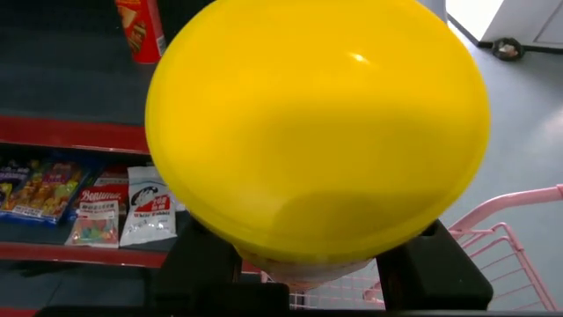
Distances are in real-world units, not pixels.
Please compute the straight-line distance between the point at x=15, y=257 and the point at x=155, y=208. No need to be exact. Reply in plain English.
I get 36cm.
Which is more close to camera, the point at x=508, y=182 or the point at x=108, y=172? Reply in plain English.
The point at x=108, y=172 is the nearer one.
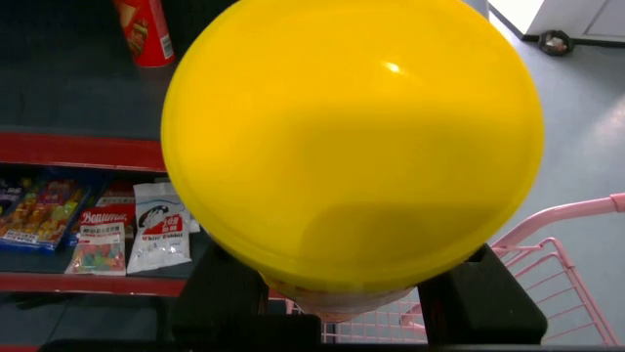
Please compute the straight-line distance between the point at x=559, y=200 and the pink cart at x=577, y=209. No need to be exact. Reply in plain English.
I get 149cm.
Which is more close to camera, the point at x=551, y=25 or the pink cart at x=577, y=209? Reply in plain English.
The pink cart at x=577, y=209 is the nearer one.
